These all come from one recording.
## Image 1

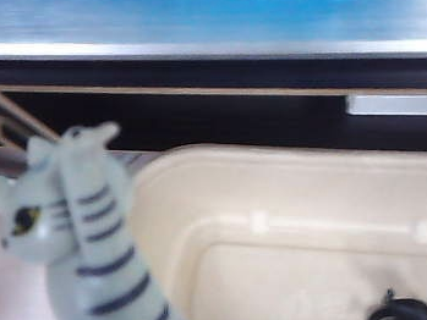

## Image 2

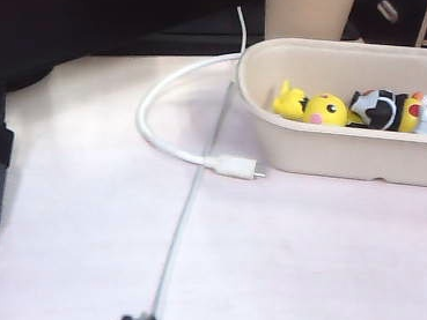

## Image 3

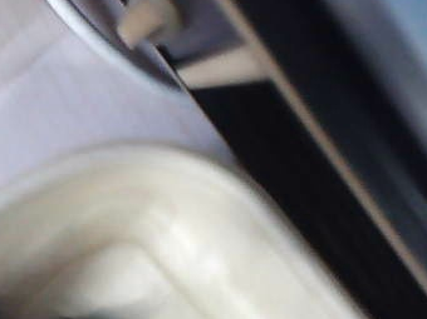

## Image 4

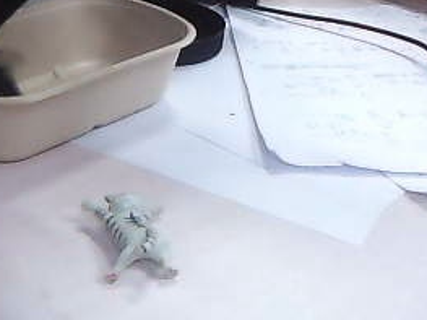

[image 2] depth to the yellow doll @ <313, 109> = 345 millimetres
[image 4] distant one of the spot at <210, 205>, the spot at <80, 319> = The spot at <210, 205>
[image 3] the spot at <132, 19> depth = 88 millimetres
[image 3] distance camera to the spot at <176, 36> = 92 millimetres
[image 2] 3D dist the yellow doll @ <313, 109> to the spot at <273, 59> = 51 millimetres
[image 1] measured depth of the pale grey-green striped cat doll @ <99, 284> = 92 millimetres
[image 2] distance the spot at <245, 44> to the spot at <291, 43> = 95 millimetres
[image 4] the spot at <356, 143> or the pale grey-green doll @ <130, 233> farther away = The spot at <356, 143>
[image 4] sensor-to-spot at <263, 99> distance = 517 millimetres
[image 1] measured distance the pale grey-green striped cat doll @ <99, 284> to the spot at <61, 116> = 124 millimetres
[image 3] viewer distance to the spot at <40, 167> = 163 millimetres
